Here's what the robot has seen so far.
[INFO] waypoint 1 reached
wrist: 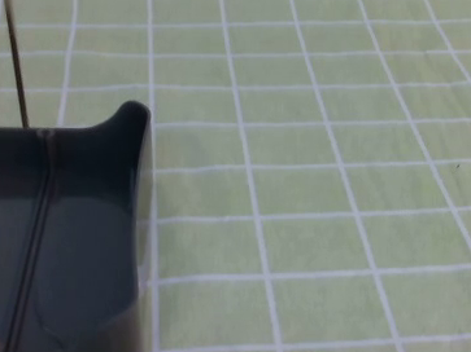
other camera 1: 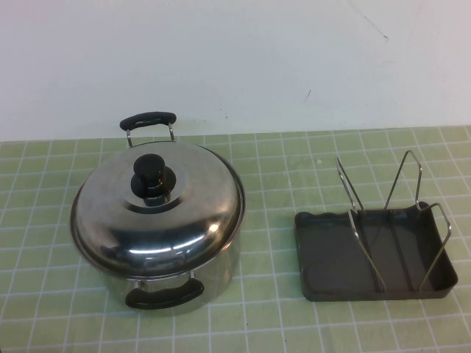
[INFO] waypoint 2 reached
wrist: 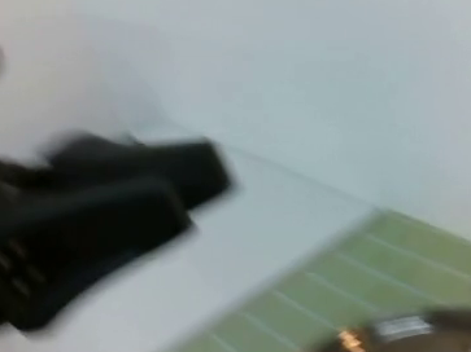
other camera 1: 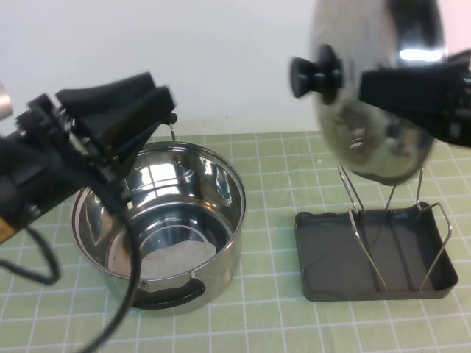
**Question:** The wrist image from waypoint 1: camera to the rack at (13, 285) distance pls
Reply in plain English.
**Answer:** Depth: 36.6 cm.

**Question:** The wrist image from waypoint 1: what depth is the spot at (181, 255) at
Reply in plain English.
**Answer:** 38.3 cm, roughly.

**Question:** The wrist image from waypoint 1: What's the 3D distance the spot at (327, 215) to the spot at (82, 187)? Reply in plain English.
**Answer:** That's roughly 13.1 cm.

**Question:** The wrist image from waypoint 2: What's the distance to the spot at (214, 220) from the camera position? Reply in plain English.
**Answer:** The spot at (214, 220) sits about 98.5 cm away.

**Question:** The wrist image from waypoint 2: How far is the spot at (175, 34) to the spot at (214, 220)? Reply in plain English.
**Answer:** About 26.1 cm, straight-line.

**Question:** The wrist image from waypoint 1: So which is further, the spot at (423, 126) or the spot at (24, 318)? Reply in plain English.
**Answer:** The spot at (423, 126) is further.

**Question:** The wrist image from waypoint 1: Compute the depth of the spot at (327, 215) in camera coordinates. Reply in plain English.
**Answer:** I'd estimate 41.3 cm.

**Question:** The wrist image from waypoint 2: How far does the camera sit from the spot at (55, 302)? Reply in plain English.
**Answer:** About 27.0 cm.

